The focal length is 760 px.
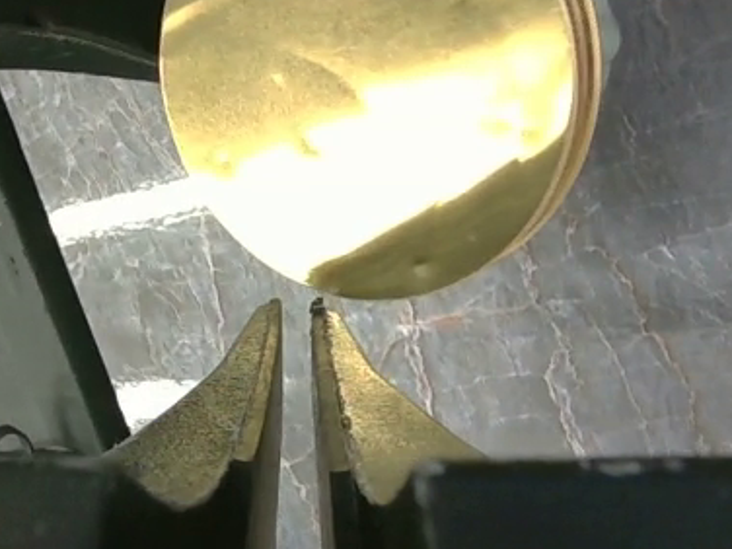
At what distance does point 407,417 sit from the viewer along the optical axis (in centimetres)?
9.4

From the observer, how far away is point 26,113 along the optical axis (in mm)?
264

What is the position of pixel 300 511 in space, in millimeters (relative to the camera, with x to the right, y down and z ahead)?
(-24, 85, 280)

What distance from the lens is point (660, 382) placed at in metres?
0.201

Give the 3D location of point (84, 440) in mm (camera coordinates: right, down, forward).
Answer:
(-122, 72, 325)

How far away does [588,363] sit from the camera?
208 mm

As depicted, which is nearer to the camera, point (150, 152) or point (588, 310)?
point (588, 310)

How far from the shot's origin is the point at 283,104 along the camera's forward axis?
0.138 meters

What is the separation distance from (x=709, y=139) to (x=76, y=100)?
0.635 ft

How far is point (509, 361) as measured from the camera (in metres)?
0.218

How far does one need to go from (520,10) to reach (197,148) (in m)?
0.069

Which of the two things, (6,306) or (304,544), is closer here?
(304,544)

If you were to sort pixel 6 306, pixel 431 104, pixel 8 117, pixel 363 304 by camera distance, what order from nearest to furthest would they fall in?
pixel 431 104
pixel 363 304
pixel 8 117
pixel 6 306

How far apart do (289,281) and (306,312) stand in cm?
1.1

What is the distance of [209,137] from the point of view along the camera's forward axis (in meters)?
0.148

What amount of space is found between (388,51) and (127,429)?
74mm

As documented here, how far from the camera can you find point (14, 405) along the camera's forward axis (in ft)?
1.103

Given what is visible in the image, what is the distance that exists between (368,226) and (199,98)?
42 millimetres

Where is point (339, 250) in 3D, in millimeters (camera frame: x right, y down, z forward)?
(-5, -5, 145)

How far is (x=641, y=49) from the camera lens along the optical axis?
0.171 meters

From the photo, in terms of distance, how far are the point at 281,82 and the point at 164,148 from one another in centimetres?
11.7

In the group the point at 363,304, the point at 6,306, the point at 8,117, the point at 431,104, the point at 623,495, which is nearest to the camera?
the point at 623,495

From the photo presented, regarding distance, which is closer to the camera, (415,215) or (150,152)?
(415,215)
